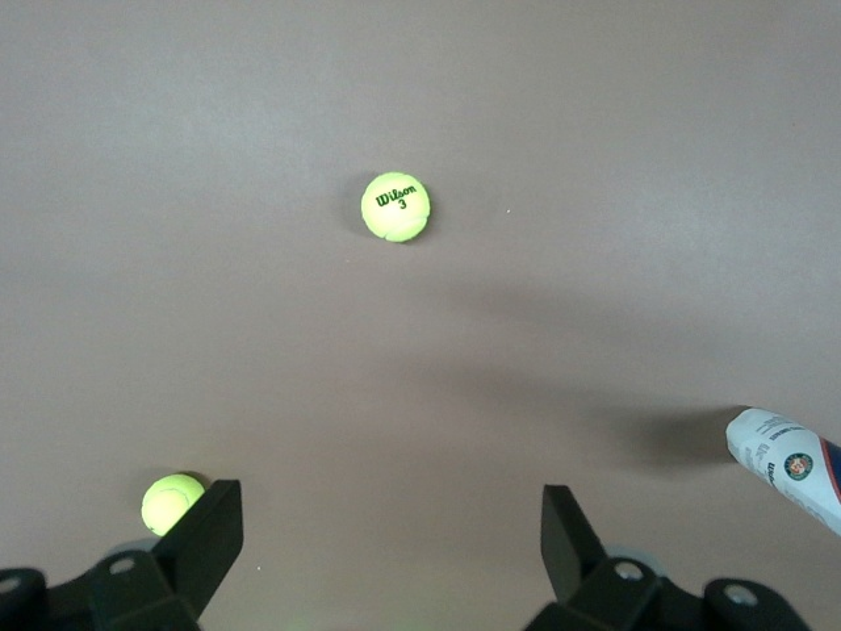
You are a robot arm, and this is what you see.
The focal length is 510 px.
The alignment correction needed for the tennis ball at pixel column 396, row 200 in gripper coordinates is 1.7 cm to the left and 14.9 cm up.
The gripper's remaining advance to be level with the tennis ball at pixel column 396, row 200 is 33.8 cm.
